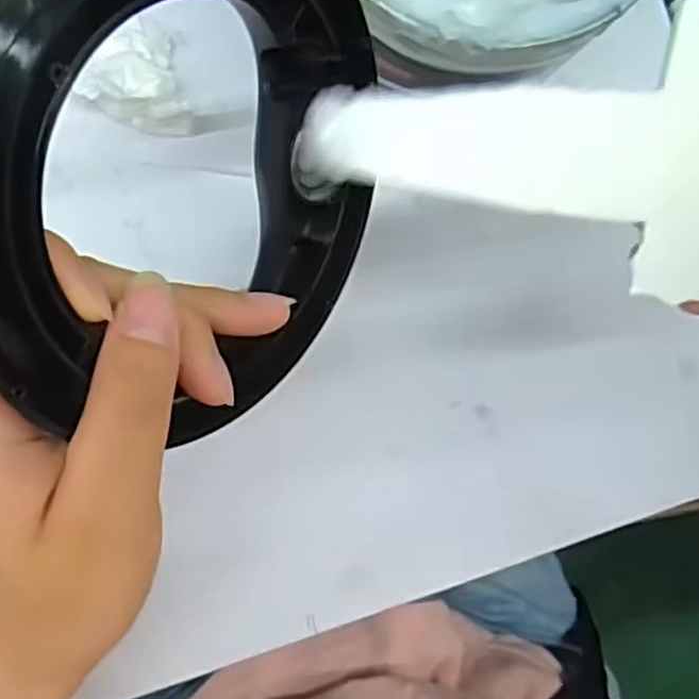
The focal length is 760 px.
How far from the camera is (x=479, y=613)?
460 mm

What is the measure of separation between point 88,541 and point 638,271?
165 millimetres

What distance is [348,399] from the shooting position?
0.336m

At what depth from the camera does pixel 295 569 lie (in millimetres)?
331

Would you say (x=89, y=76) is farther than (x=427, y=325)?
No

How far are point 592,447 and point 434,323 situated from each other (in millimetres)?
91

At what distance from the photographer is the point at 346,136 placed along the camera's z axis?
192 millimetres

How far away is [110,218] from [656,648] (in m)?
1.047

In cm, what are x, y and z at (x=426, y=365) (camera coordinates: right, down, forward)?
(3.1, 0.6, 34.1)

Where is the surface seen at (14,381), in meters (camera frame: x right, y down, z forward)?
(-0.070, 0.007, 0.152)

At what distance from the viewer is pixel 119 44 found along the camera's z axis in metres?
0.304

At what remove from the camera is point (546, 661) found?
430mm

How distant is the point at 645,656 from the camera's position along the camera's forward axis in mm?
1120

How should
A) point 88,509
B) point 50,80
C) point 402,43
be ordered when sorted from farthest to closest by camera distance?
point 402,43, point 88,509, point 50,80

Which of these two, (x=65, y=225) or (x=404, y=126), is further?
(x=65, y=225)

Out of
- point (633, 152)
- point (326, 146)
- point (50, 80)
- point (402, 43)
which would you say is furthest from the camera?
point (402, 43)

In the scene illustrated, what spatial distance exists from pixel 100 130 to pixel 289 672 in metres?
0.277

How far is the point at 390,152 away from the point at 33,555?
13.1 centimetres

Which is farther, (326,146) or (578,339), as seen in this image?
(578,339)

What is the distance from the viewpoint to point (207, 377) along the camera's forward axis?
0.599 ft

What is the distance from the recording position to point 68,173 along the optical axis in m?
0.312

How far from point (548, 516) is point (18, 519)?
250mm

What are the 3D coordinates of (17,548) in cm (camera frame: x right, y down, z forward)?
(-7.3, 4.4, 16.2)
